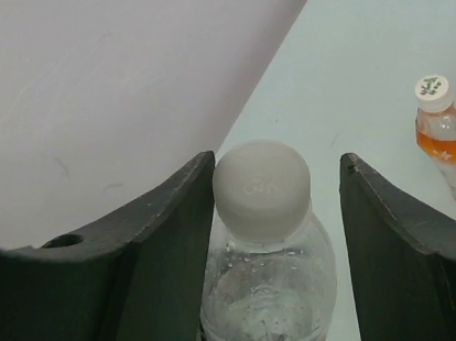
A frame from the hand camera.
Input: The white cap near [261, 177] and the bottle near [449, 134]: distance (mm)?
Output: Measured point to point, the white cap near [261, 177] and the bottle near [449, 134] are 282mm apart.
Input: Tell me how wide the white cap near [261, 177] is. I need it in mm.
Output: To grasp the white cap near [261, 177], the gripper must open about 31mm.
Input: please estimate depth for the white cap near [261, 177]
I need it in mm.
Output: In this image, the depth of the white cap near [261, 177] is roughly 140mm.
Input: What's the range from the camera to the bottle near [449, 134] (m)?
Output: In this image, the depth of the bottle near [449, 134] is roughly 0.376m.
